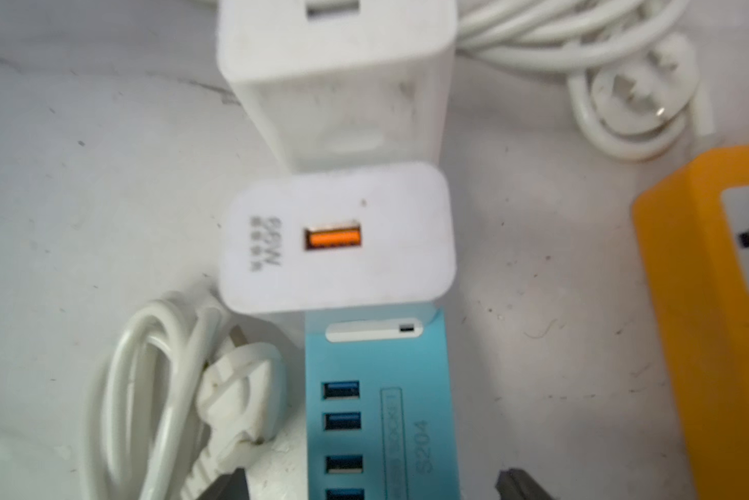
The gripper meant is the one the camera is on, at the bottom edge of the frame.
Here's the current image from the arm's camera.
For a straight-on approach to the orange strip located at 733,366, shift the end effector 113 mm right and 21 mm up.
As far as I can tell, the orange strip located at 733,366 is 107 mm from the camera.
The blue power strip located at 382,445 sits 18 mm from the gripper's fingertips.
